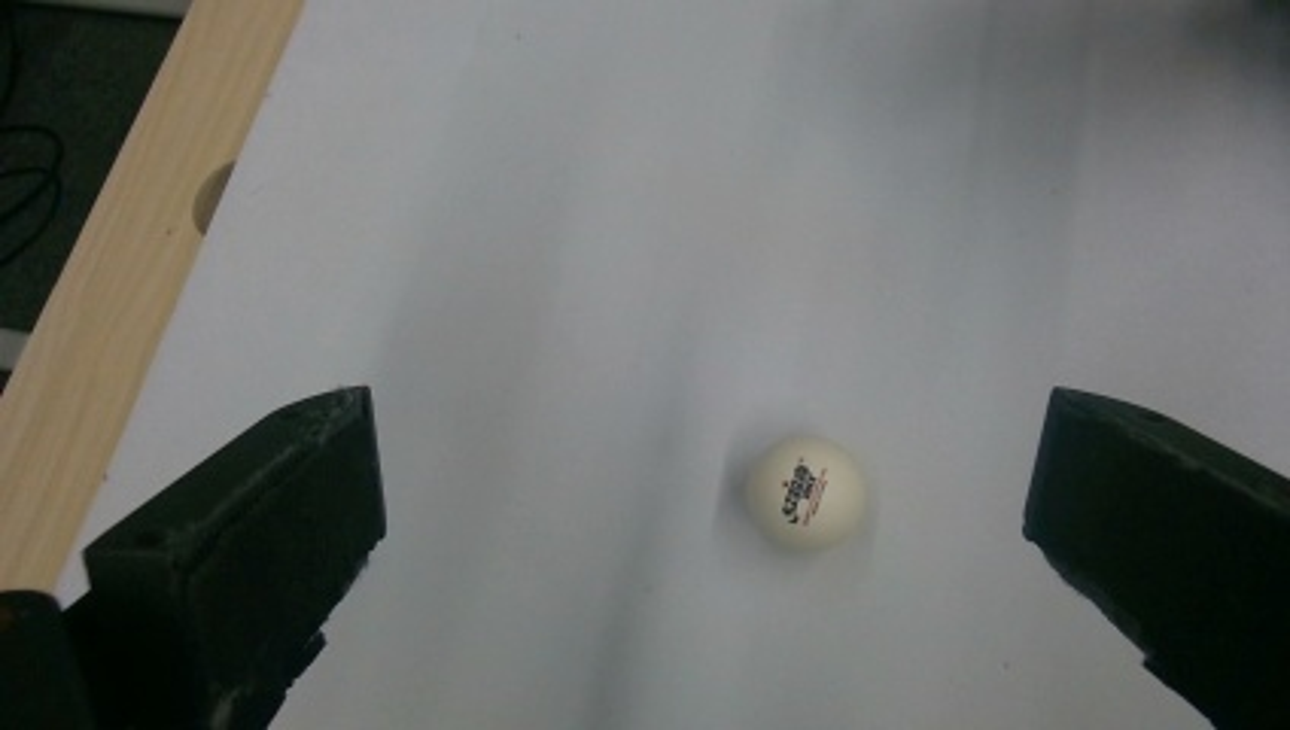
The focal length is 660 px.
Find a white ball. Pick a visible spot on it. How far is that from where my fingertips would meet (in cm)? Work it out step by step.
Where the fingertips would meet: at (701, 409), depth: about 11.4 cm
White ball: at (804, 491), depth: about 21.6 cm
Ahead = object depth - fingertip depth = 21.6 - 11.4 = 10.2 cm
Right of the fingertips: about 4.3 cm
Down from the fingertips: about 3.4 cm
Straight-line distance = sqrt(ahead^2 + right^2 + down^2) = sqrt(10.2^2 + 4.3^2 + 3.4^2) = 11.6 cm
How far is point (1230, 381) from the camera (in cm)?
24.4
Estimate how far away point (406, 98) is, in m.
0.340
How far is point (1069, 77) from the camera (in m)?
0.291
